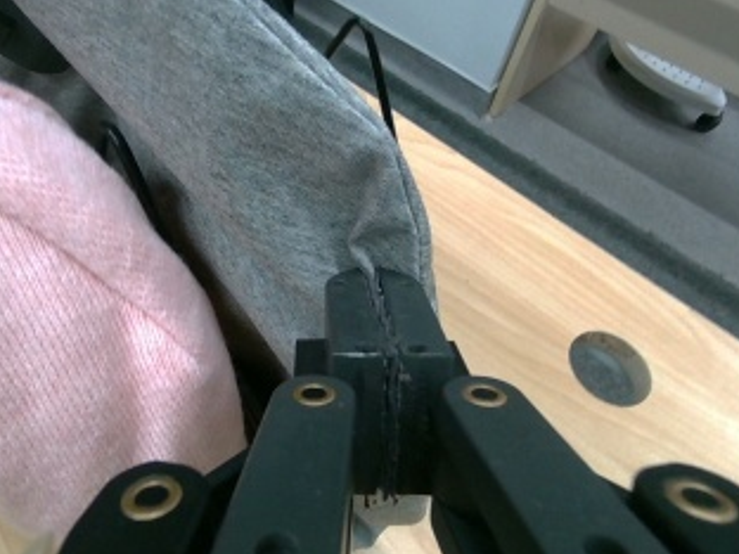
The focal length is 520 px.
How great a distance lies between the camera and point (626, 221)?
1.298 metres

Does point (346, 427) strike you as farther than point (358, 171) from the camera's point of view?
No

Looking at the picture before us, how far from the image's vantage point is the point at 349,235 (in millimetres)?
125

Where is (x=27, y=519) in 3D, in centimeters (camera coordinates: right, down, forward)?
(-7.8, 5.5, 11.0)

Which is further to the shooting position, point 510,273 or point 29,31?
point 510,273

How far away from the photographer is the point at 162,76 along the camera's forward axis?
10.7cm

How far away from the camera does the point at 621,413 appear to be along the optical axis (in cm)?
30.4

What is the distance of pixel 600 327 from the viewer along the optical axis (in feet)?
1.110

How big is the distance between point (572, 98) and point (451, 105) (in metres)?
0.385

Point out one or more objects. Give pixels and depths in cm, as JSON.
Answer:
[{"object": "pink cloth", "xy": [3, 245], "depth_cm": 9.3}, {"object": "grey cloth", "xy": [238, 126], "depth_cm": 10.9}]

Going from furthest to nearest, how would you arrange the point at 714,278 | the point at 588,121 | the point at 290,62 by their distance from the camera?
the point at 588,121
the point at 714,278
the point at 290,62

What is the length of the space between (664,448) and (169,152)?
300mm

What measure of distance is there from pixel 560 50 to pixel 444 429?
170.4 centimetres

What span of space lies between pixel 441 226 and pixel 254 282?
238 mm

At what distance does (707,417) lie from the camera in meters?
0.313

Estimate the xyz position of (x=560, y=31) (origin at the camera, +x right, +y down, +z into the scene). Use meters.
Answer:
(0.514, -0.666, 1.440)

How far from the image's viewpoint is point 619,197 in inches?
52.93

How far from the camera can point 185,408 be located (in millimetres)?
111
